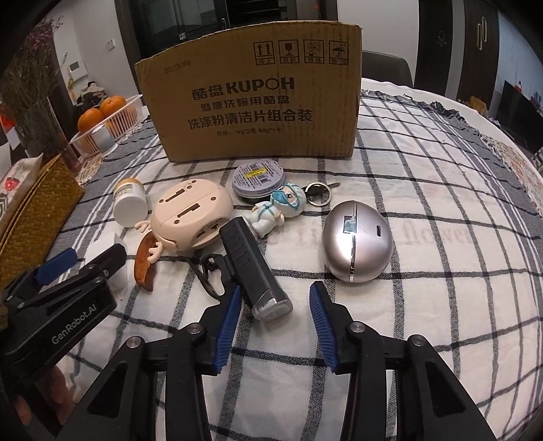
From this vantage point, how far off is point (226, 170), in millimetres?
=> 233mm
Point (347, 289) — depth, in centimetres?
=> 13.1cm
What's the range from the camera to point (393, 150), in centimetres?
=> 23.4cm
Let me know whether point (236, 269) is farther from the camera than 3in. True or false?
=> true
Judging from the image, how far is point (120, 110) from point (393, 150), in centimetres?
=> 58.6cm
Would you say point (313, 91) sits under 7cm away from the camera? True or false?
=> false
